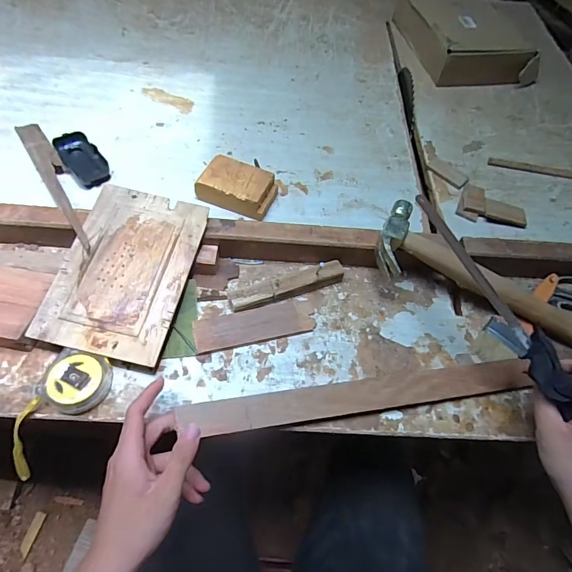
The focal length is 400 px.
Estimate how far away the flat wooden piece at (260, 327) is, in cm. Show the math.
Edges: (194, 344), (313, 318)
Physical size ≈ 15.3 cm
Apparent size = √((313 - 194)² + (344 - 318)²) = 122 px
Distance = focal length × physical size / apparent size = 400 × 15.3 / 122 = 50.2 cm
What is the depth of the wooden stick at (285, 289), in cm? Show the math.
Edges: (229, 302), (344, 269)
Physical size ≈ 16.0 cm
Apparent size = √((344 - 229)² + (302 - 269)²) = 120 px
Distance = focal length × physical size / apparent size = 400 × 16.0 / 120 = 53.3 cm
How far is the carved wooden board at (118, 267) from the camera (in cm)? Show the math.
Edges: (148, 193), (90, 353)
Physical size ≈ 20.7 cm
Apparent size = √((148 - 90)² + (353 - 193)²) = 170 px
Distance = focal length × physical size / apparent size = 400 × 20.7 / 170 = 48.7 cm
